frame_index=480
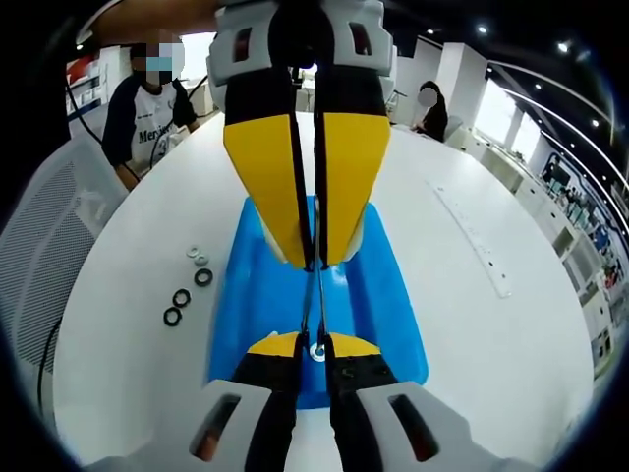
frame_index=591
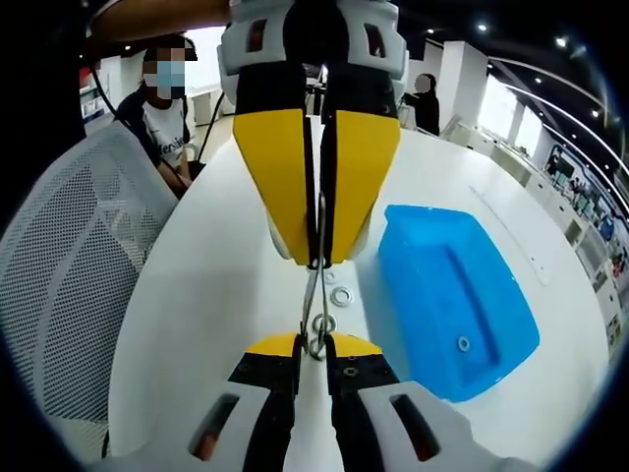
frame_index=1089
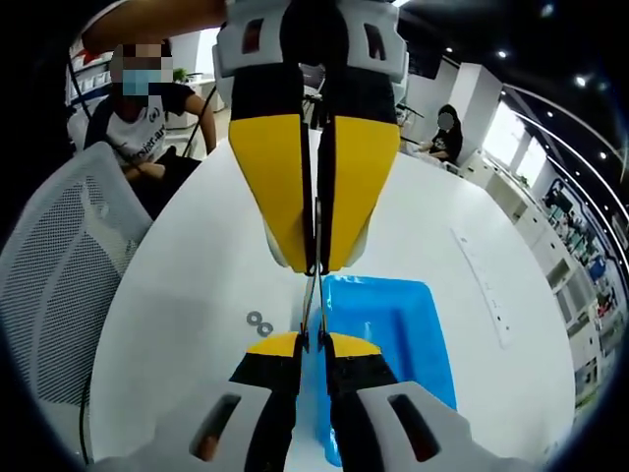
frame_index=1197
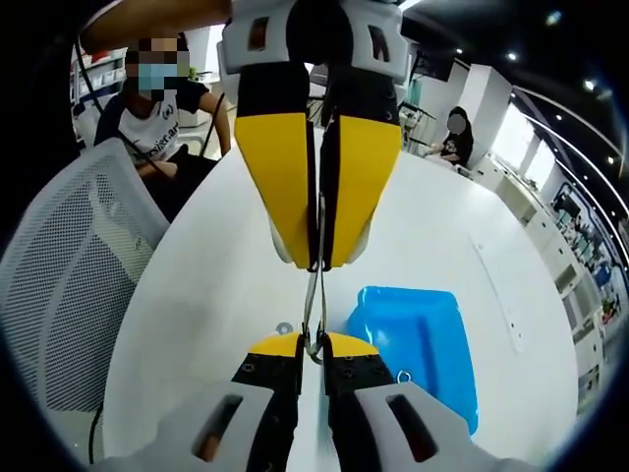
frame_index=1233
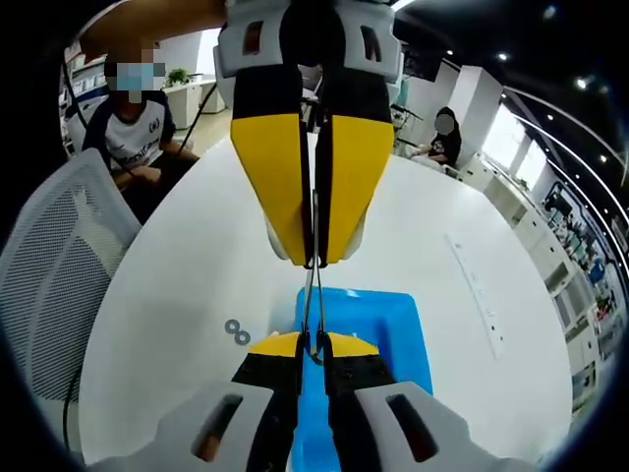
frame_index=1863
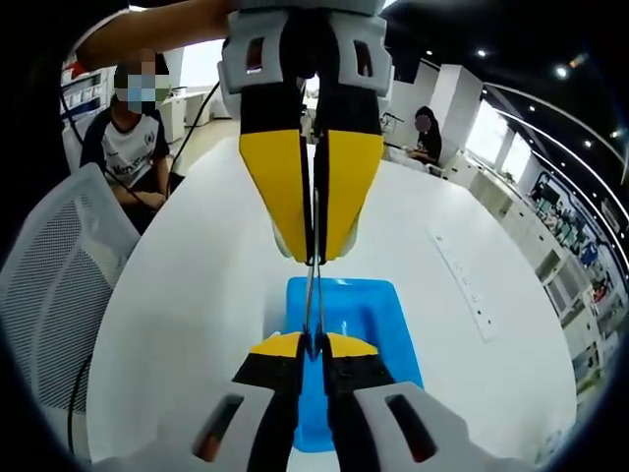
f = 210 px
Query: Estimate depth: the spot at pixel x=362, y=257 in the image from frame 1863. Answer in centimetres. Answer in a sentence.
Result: The spot at pixel x=362, y=257 in the image from frame 1863 has a depth from the camera of 33.0cm.
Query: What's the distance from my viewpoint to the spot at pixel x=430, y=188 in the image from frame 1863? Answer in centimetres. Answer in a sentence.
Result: The spot at pixel x=430, y=188 in the image from frame 1863 is at a depth of 68.0cm.
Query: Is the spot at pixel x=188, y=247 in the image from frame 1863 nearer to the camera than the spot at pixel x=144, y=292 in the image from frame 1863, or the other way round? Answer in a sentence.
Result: Between the spot at pixel x=144, y=292 in the image from frame 1863 and the spot at pixel x=188, y=247 in the image from frame 1863, the one closer to the camera is the spot at pixel x=144, y=292 in the image from frame 1863.
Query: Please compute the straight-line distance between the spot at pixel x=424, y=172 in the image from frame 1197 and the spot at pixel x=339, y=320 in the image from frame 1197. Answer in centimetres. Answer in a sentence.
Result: Between the spot at pixel x=424, y=172 in the image from frame 1197 and the spot at pixel x=339, y=320 in the image from frame 1197, the distance is 59.1cm.
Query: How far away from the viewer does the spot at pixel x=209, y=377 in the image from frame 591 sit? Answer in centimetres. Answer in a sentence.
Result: The depth of the spot at pixel x=209, y=377 in the image from frame 591 is 10.8cm.
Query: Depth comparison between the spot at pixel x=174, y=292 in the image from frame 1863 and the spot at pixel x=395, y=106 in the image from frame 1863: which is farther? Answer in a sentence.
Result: As for the spot at pixel x=174, y=292 in the image from frame 1863 and the spot at pixel x=395, y=106 in the image from frame 1863, the farther away is the spot at pixel x=395, y=106 in the image from frame 1863.
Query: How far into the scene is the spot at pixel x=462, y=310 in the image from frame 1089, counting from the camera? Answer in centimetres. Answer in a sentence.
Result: The spot at pixel x=462, y=310 in the image from frame 1089 sits 25.5cm from the camera.
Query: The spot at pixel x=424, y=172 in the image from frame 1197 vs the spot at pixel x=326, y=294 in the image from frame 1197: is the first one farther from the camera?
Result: yep
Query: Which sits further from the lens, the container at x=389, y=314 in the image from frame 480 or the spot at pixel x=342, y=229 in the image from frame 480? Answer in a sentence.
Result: Depth comparison of the spot at pixel x=342, y=229 in the image from frame 480 and the container at x=389, y=314 in the image from frame 480: the farther is the container at x=389, y=314 in the image from frame 480.
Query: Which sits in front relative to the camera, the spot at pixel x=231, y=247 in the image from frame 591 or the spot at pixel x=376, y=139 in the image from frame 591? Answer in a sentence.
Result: Of the spot at pixel x=231, y=247 in the image from frame 591 and the spot at pixel x=376, y=139 in the image from frame 591, nearest the camera position is the spot at pixel x=376, y=139 in the image from frame 591.
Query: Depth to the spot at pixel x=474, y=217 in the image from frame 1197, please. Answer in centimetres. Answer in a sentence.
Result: The photo places the spot at pixel x=474, y=217 in the image from frame 1197 at a depth of 46.9cm.
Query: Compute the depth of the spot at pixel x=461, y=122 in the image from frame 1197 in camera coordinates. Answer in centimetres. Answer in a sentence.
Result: Relative to the camera, the spot at pixel x=461, y=122 in the image from frame 1197 sits at a depth of 150.7cm.
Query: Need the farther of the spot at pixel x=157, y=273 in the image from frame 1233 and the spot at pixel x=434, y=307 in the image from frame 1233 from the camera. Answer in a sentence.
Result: From the camera's viewpoint, the farther of the spot at pixel x=157, y=273 in the image from frame 1233 and the spot at pixel x=434, y=307 in the image from frame 1233 is the spot at pixel x=434, y=307 in the image from frame 1233.
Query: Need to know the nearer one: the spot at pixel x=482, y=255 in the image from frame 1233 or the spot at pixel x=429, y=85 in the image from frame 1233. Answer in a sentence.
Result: Of the spot at pixel x=429, y=85 in the image from frame 1233 and the spot at pixel x=482, y=255 in the image from frame 1233, the one nearer the lens is the spot at pixel x=482, y=255 in the image from frame 1233.
